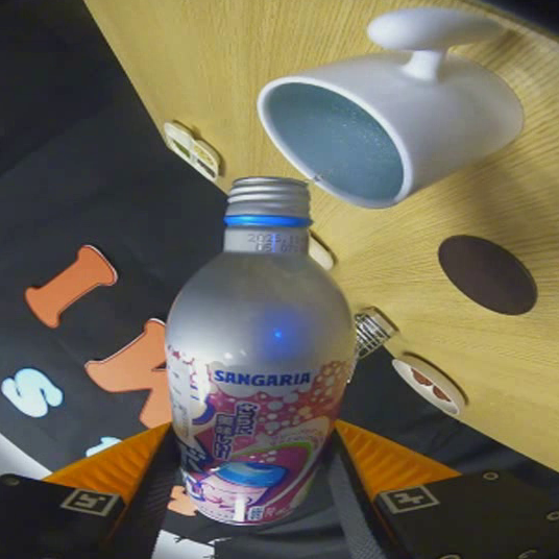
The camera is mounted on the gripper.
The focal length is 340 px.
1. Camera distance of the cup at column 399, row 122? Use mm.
76 millimetres
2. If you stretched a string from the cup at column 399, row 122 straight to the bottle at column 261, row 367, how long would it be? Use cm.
9.0 centimetres
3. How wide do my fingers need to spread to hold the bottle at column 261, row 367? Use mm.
59 millimetres
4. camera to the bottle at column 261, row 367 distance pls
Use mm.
91 millimetres
